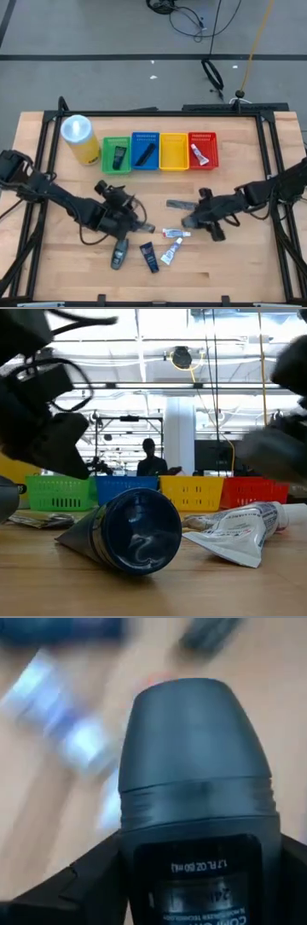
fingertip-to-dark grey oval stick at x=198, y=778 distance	4.1 centimetres.
